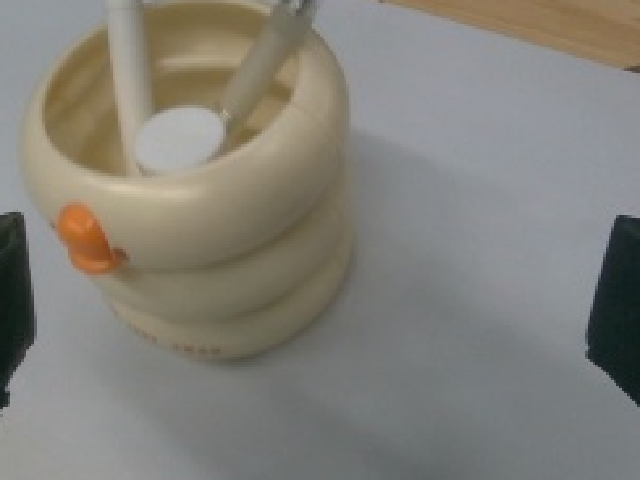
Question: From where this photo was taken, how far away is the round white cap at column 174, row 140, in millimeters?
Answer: Looks like 152 millimeters.

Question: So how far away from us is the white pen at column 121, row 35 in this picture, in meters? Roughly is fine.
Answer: It's about 0.18 meters away.

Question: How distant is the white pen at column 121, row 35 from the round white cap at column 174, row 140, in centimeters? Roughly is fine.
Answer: Around 5 centimeters, point to point.

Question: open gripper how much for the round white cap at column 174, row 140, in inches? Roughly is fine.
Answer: About 1 inch across.

